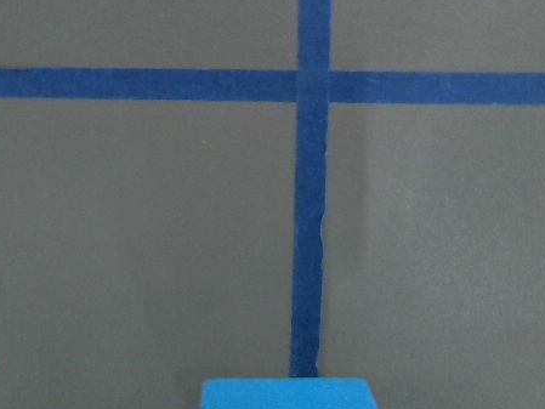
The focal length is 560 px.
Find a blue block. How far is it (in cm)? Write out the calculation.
Pixel: (236, 403)
Endpoints: (200, 404), (375, 404)
Apparent span = 375 - 200 = 175 px
Physical span: about 4.9 cm
Distance from the camera = focal length * physical span / apparent span = 560 * 4.9 / 175 = 15.7 cm
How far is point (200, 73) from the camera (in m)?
0.177
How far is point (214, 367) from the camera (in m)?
0.193
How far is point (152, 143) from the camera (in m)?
0.182
